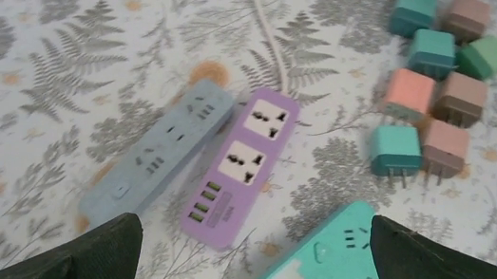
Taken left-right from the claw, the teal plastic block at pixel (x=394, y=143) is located 134 mm to the right.
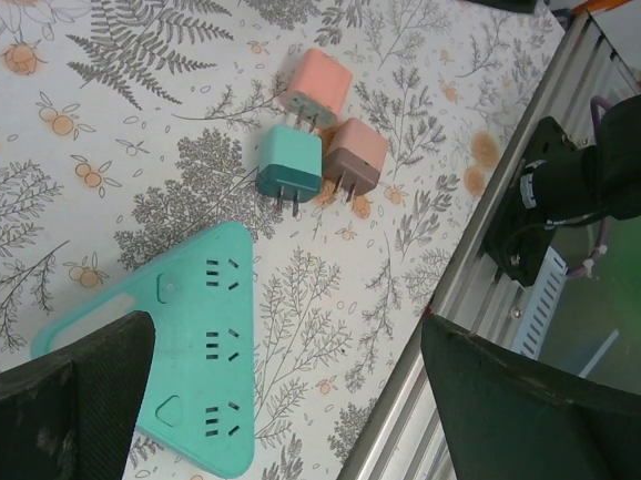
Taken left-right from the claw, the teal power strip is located 51 mm to the left.
